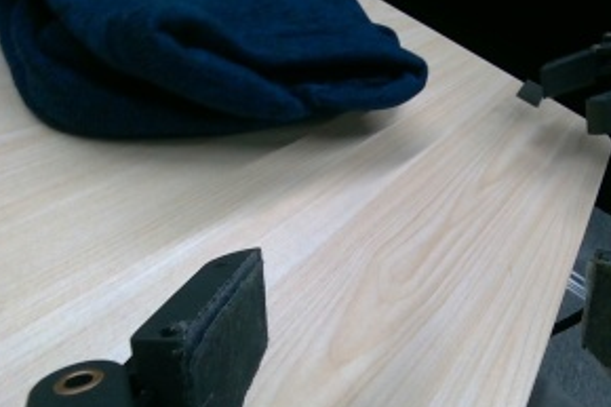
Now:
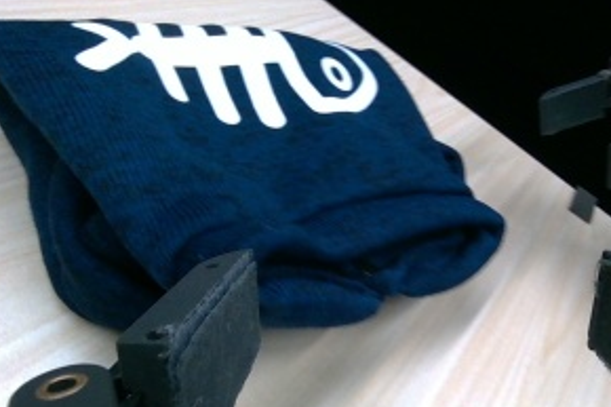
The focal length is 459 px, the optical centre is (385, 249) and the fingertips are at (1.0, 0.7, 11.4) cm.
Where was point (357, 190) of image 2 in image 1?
[282, 29]
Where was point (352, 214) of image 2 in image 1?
[275, 38]
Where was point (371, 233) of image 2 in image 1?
[290, 48]
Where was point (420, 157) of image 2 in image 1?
[344, 14]
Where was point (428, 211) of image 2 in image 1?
[345, 41]
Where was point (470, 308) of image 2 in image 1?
[407, 152]
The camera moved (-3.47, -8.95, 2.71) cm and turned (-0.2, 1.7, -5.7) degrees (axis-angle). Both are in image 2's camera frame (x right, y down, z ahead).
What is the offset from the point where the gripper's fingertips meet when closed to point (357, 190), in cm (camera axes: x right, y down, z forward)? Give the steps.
In image 1: (282, 29)
Lens distortion: small
Without the rotation = (282, 29) rotated by (0.2, -1.7, 5.7) degrees = (290, 16)
Parallax in y = 16 - 190 = -174 px
Pixels from centre = 16 - 249 = -233 px
Depth = (focal length × move down - pixels from centre × move ahead) / parallax = (459 × (-8.95) - (-233) × 2.71) / (-174) = (-4108.05 - (-631.43)) / (-174) = -3476.62 / (-174) = 20.0 cm
Right of the camera = (x - centre x) × depth / focal length = (357 - 385) × 20.0 / 459 = -1.2 cm
Down from the camera = (y - centre y) × depth / focal length = (190 - 249) × 20.0 / 459 = -2.6 cm
Offset = (right, down, depth) - fingertips = (-1.2, -2.6, 20.0) - (1.0, 0.7, 11.4) = (-2.2, -3.3, 8.6) cm
Between the fingers? no
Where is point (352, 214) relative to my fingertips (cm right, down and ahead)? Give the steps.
In image 1: (275, 38)
Lens distortion: small
Without the rotation = (275, 38) rotated by (0.2, -1.7, 5.7) degrees = (282, 24)
Parallax in y = 24 - 214 = -190 px
Pixels from centre = 24 - 249 = -225 px
Depth = (focal length × move down - pixels from centre × move ahead) / parallax = (459 × (-8.95) - (-225) × 2.71) / (-190) = (-4108.05 - (-609.75)) / (-190) = -3498.3 / (-190) = 18.4 cm
Right of the camera = (x - centre x) × depth / focal length = (352 - 385) × 18.4 / 459 = -1.3 cm
Down from the camera = (y - centre y) × depth / focal length = (214 - 249) × 18.4 / 459 = -1.4 cm
Offset = (right, down, depth) - fingertips = (-1.3, -1.4, 18.4) - (1.0, 0.7, 11.4) = (-2.3, -2.1, 7.0) cm
Between the fingers? no
